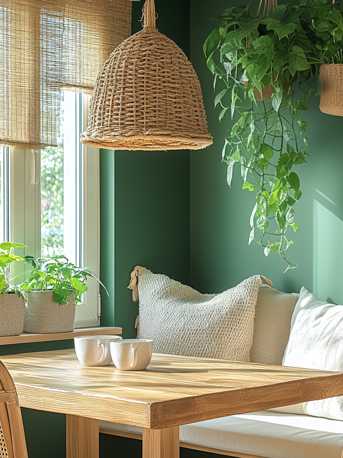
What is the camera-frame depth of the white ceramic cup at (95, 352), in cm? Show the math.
Opposite edges: (74, 338), (122, 338)
Real span across the line of sight ≈ 14.7 cm
Span in pixels = 122 - 74 = 48 px
Focal length ≈ 760 px
Distance = focal length × real span / span in pixels = 760 × 14.7 / 48 = 232.8 cm
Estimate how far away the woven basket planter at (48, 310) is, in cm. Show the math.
Opposite edges: (24, 312), (75, 312)
Real span across the line of sight ≈ 20.6 cm
Span in pixels = 75 - 24 = 51 px
Distance = focal length × real span / span in pixels = 760 × 20.6 / 51 = 307.0 cm
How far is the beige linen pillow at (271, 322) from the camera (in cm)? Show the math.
Opposite edges: (279, 291), (261, 363)
Real span across the line of sight ≈ 31.9 cm
Span in pixels = √((279 - 261)² + (363 - 291)²) = 74 px
Distance = focal length × real span / span in pixels = 760 × 31.9 / 74 = 327.6 cm
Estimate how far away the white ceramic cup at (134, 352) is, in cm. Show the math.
Opposite edges: (110, 354), (152, 354)
Real span across the line of sight ≈ 12.2 cm
Span in pixels = 152 - 110 = 42 px
Distance = focal length × real span / span in pixels = 760 × 12.2 / 42 = 220.8 cm
